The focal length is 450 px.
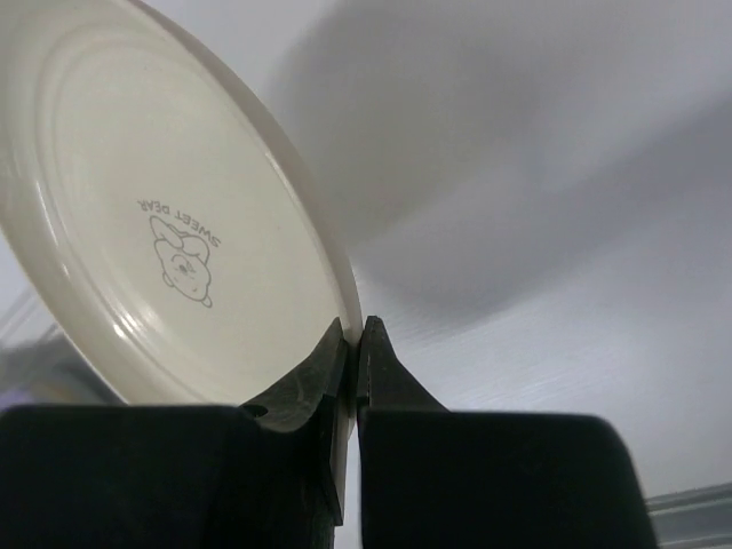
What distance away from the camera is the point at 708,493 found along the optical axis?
256 millimetres

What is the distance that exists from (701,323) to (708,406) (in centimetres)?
4.9

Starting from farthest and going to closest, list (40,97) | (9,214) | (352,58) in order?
(352,58)
(9,214)
(40,97)

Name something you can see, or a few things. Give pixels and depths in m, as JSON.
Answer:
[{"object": "cream plate", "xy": [160, 241], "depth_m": 0.184}]

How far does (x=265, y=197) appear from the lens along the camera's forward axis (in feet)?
0.47

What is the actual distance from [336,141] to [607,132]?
15.9cm

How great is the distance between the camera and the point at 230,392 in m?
0.20

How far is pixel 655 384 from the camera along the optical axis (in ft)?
0.82

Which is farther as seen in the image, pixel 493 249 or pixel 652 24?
pixel 493 249

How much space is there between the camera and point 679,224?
0.23m

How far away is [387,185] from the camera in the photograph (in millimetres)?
287

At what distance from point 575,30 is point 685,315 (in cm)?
15.9

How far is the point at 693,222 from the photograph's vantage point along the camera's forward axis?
0.735ft

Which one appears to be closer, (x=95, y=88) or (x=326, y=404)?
(x=326, y=404)

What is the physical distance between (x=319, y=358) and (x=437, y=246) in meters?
0.19

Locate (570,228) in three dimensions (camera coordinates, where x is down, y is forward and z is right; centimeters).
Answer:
(-2.4, 24.9, 10.8)

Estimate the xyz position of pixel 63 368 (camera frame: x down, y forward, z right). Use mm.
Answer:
(104, 474, -334)

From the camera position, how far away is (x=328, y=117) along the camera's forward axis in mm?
292
